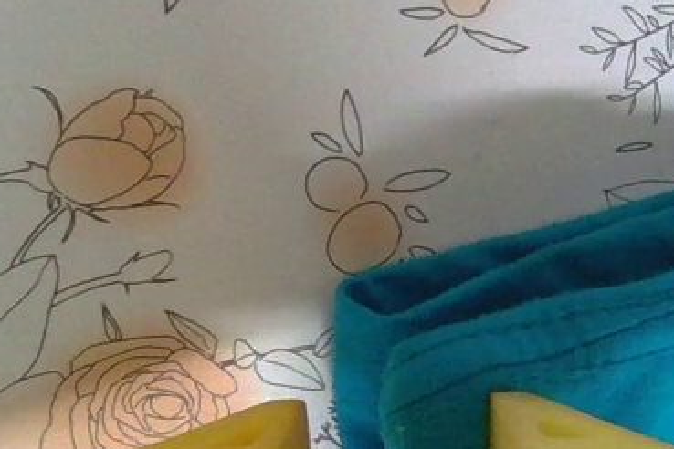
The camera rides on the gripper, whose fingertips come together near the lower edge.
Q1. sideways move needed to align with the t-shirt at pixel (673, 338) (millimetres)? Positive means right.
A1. +40

